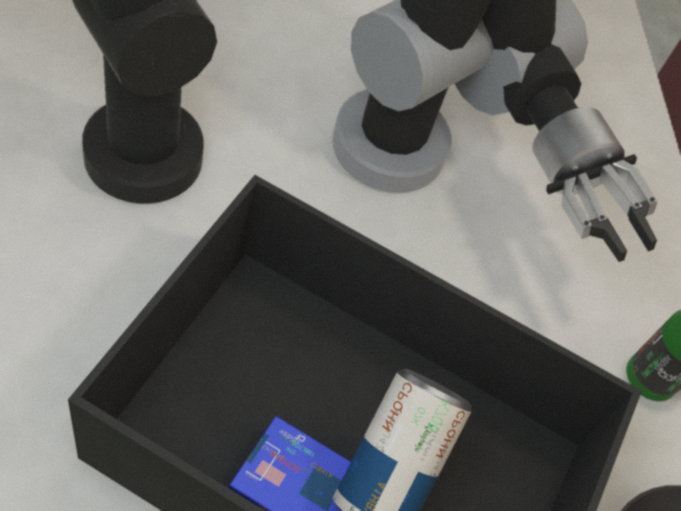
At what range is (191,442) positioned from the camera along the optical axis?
788 millimetres

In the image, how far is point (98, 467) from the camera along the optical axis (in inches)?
29.68

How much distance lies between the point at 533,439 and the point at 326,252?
260 mm

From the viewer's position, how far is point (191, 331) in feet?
2.775

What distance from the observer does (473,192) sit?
1002mm

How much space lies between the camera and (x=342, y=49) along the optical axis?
1.088m

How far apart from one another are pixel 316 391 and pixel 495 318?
0.180 metres

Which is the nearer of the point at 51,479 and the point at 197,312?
the point at 51,479

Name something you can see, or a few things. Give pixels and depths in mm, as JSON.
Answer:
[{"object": "box", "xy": [290, 472], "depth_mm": 759}]

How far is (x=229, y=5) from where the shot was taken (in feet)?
3.595

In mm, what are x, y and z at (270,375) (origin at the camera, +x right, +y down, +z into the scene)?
(-64, 110, 836)

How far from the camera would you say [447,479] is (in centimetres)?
81.1

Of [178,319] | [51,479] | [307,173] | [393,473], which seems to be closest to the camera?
[393,473]

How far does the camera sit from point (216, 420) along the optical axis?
2.633 ft

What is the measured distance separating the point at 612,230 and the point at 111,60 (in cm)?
45.6

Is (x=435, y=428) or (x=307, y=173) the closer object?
(x=435, y=428)

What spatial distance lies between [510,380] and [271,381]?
0.218 metres

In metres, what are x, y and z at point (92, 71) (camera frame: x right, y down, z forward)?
(-0.273, -0.202, 1.001)
